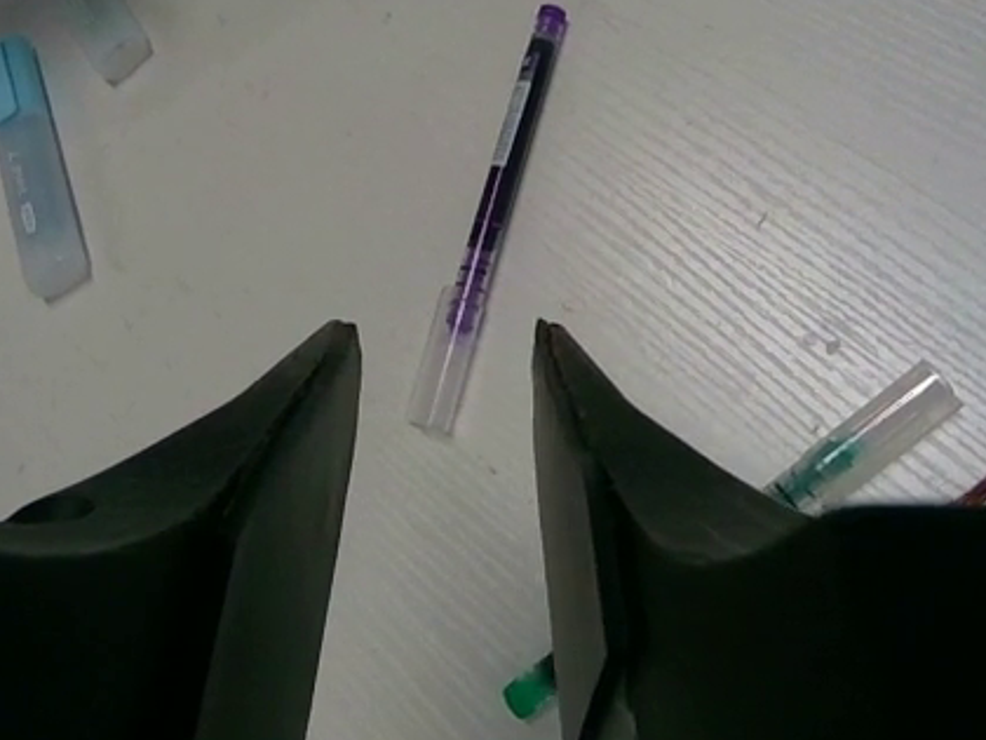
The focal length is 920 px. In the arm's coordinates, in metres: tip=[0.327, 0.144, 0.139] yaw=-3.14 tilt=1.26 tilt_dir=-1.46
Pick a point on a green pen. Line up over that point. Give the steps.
Green pen: pixel (865, 438)
Spot straight below the gripper: (601, 450)
Error right in the image ≈ 0.071 m
Error up in the image ≈ 0.001 m
Image right, in the arm's axes = (cos(yaw), sin(yaw)) = (cos(-3.14), sin(-3.14)) = (-1.000, -0.002)
Image up, in the arm's axes = (-sin(yaw), cos(yaw)) = (0.002, -1.000)
Move = error right · image right + error up · image up = 0.071 · (-1.000, -0.002) + 0.001 · (0.002, -1.000) = (-0.071, -0.001) m
Target = tip + move = (0.327, 0.144) + (-0.071, -0.001) = (0.256, 0.143) m
Length of the move = √((-0.071)² + (-0.001)²) = 0.071 m
Already lined up (within 0.02 m)? 0.071 ≥ 0.02, so no
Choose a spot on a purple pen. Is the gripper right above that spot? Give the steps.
Purple pen: pixel (501, 170)
Spot straight below the gripper: (601, 450)
Error right in the image ≈ -0.026 m
Error up in the image ≈ 0.087 m
Image right, in the arm's axes = (cos(yaw), sin(yaw)) = (cos(-3.14), sin(-3.14)) = (-1.000, -0.002)
Image up, in the arm's axes = (-sin(yaw), cos(yaw)) = (0.002, -1.000)
Move = error right · image right + error up · image up = -0.026 · (-1.000, -0.002) + 0.087 · (0.002, -1.000) = (0.026, -0.087) m
Target = tip + move = (0.327, 0.144) + (0.026, -0.087) = (0.353, 0.057) m
Length of the move = √(0.026² + (-0.087)²) = 0.091 m
Lined up (within 0.02 m)? 0.091 ≥ 0.02, so no
